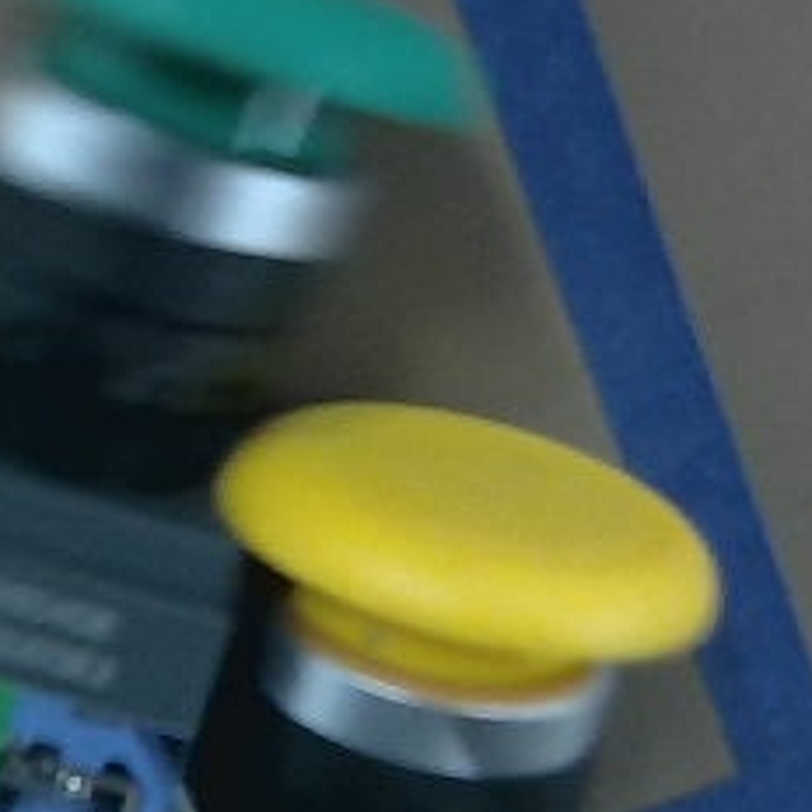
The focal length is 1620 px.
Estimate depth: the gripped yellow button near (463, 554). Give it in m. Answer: 0.13m
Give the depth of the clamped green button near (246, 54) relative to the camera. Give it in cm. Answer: 13cm
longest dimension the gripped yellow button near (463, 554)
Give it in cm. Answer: 4cm
